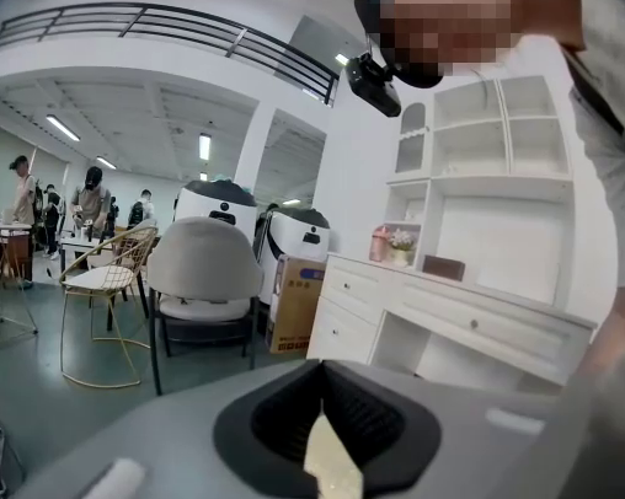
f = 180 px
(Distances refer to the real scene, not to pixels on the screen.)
distance from the spot at (x=326, y=291) to the spot at (x=395, y=134) is roughly 113.6 centimeters
The spot at (x=471, y=382) is at a depth of 67.3 centimeters.
The distance separating the spot at (x=401, y=125) and the spot at (x=302, y=271) is roughly 117.9 centimeters.
Looking through the camera, the spot at (x=423, y=149) is about 92.1 centimeters away.
